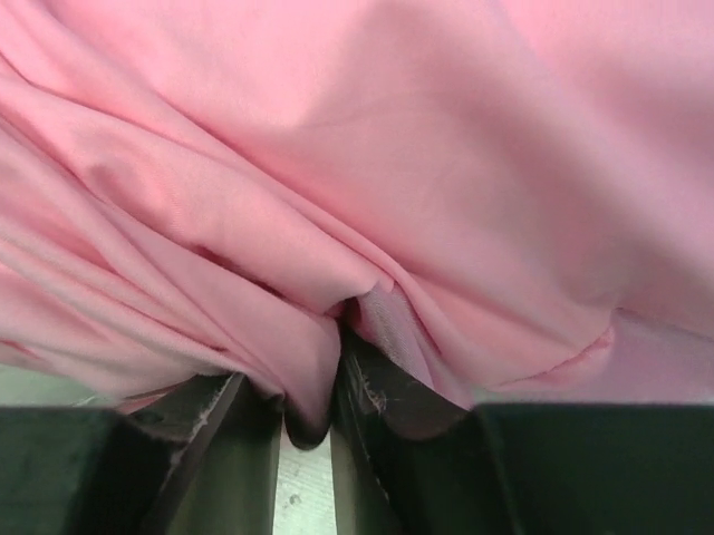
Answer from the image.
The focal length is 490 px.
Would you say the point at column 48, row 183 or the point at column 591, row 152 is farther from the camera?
The point at column 591, row 152.
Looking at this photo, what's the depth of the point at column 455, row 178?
Around 13.5 cm.
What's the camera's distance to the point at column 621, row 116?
Around 13.7 cm.
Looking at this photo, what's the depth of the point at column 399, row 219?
Around 13.5 cm.
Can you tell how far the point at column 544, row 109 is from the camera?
Around 12.7 cm.
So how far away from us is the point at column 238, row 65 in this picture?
Around 12.3 cm.
